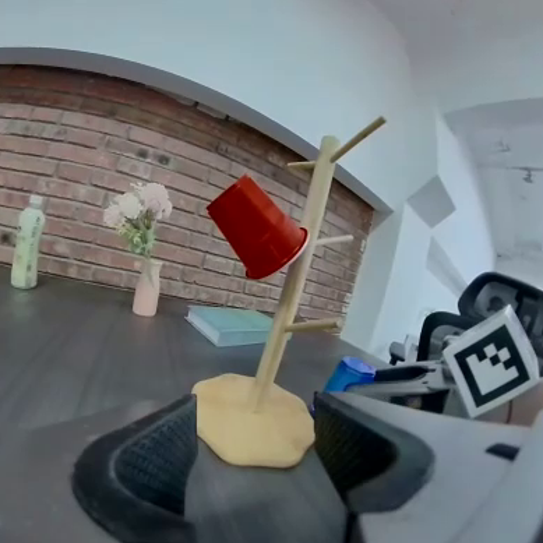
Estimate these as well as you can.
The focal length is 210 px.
Please, the length of the red cup? Answer: around 7.9 centimetres
